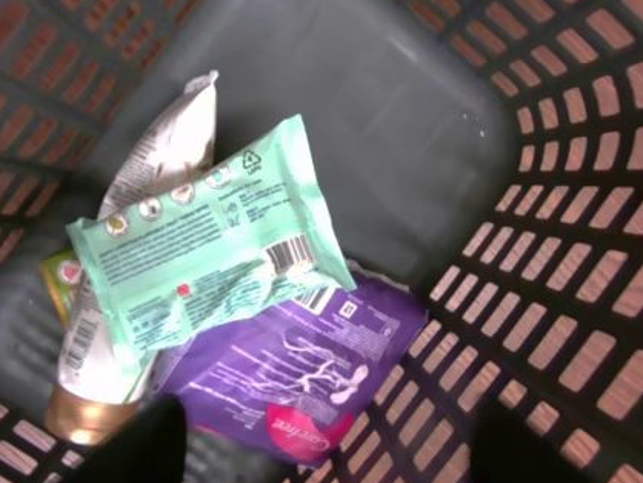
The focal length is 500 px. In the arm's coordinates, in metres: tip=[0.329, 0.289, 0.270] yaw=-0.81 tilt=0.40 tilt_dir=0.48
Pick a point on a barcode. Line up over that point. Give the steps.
Barcode: at (289, 251)
Spot straight below the gripper: (282, 291)
Error right in the image ≈ 0.003 m
Error up in the image ≈ 0.019 m
Image right, in the arm's axes = (cos(yaw), sin(yaw)) = (cos(-0.81), sin(-0.81)) = (0.689, -0.724)
Image up, in the arm's axes = (-sin(yaw), cos(yaw)) = (0.724, 0.689)
Move = error right × image right + error up × image up = 0.003 × (0.689, -0.724) + 0.019 × (0.724, 0.689) = (0.016, 0.011) m
Target = tip + move = (0.329, 0.289) + (0.016, 0.011) = (0.345, 0.300) m
Distance to move = √(0.016² + 0.011²) = 0.019 m
Lined up already (within 0.02 m)? 0.019 < 0.02, so yes
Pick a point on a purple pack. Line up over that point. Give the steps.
Purple pack: at (276, 377)
Spot straight below the gripper: (282, 291)
Error right in the image ≈ -0.002 m
Error up in the image ≈ -0.053 m
Image right, in the arm's axes = (cos(yaw), sin(yaw)) = (cos(-0.81), sin(-0.81)) = (0.689, -0.724)
Image up, in the arm's axes = (-sin(yaw), cos(yaw)) = (0.724, 0.689)
Move = error right × image right + error up × image up = -0.002 × (0.689, -0.724) + (-0.053) × (0.724, 0.689) = (-0.040, -0.035) m
Target = tip + move = (0.329, 0.289) + (-0.040, -0.035) = (0.289, 0.254) m
Distance to move = √((-0.040)² + (-0.035)²) = 0.053 m
Lined up already (within 0.02 m)? 0.053 ≥ 0.02, so no
